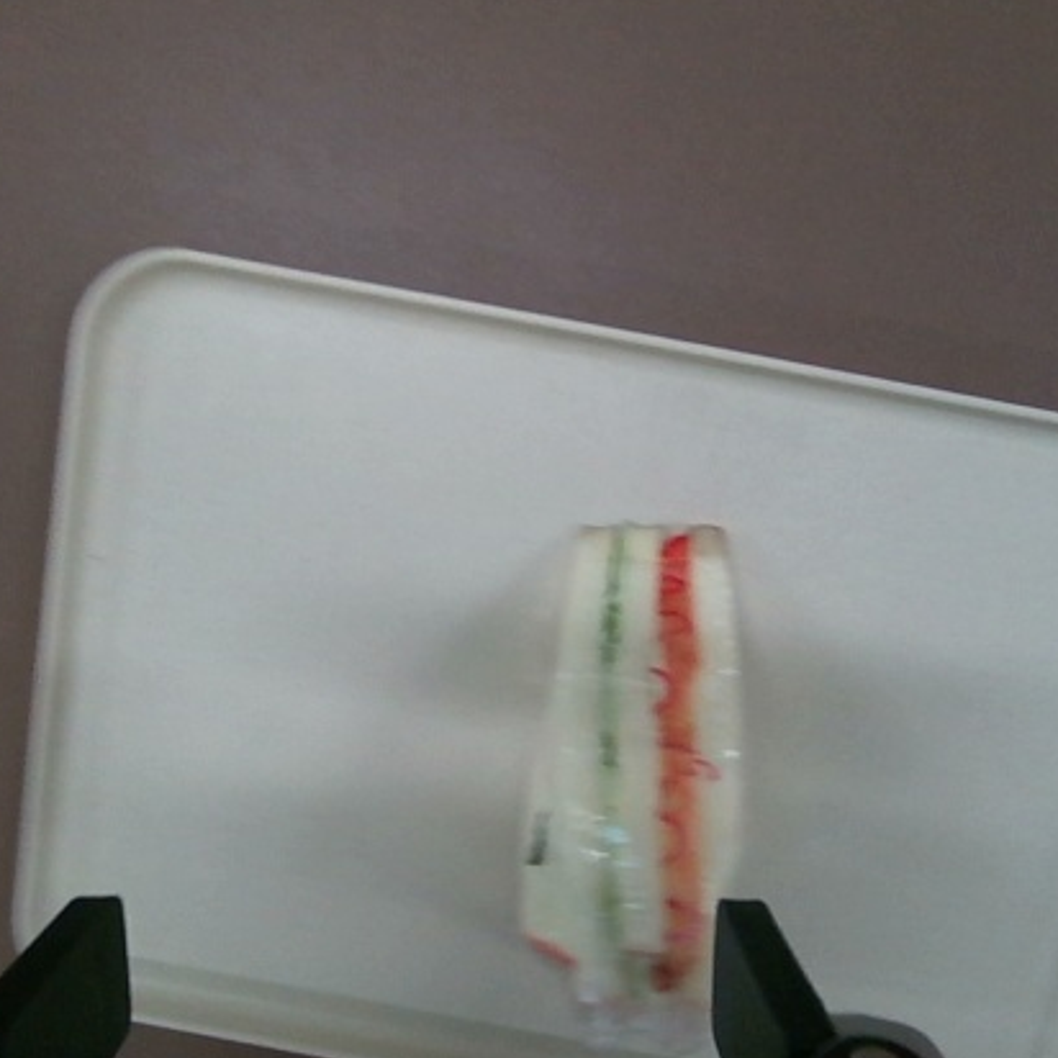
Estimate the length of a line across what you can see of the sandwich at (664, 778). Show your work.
Real span: about 6.8 cm
Edges: (534, 763), (741, 787)
Apparent span = sqrt((741 - 534)^2 + (787 - 763)^2) = 208 px
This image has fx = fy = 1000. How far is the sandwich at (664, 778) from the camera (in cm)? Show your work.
Distance from the camera = focal length * real span / apparent span = 1000 * 6.8 / 208 = 32.7 cm
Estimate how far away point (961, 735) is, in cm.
33.3
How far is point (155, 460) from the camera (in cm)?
33.0
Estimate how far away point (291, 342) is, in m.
0.321
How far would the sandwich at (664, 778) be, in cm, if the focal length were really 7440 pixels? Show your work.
Distance from the camera = focal length * real span / apparent span = 7440 * 6.8 / 208 = 243.2 cm
